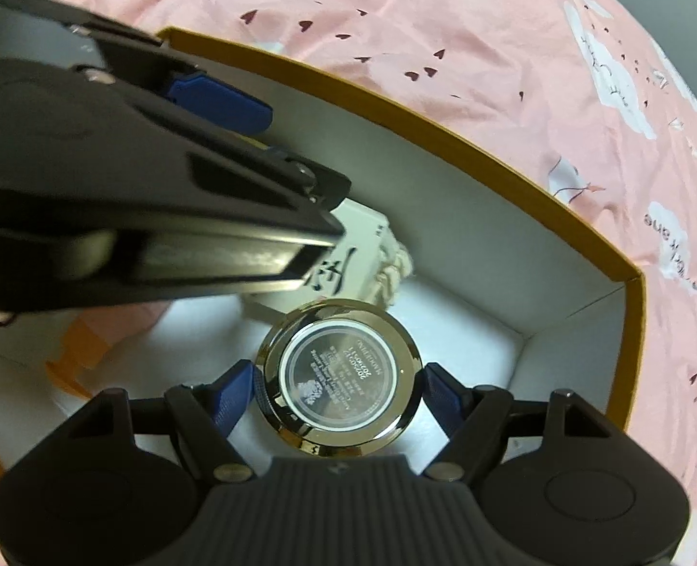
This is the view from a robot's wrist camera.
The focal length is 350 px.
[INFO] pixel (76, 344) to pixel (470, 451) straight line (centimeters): 19.5
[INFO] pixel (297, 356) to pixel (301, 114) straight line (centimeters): 12.2
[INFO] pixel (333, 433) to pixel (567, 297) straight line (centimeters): 14.9
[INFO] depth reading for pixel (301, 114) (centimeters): 17.2
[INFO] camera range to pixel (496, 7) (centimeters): 29.4
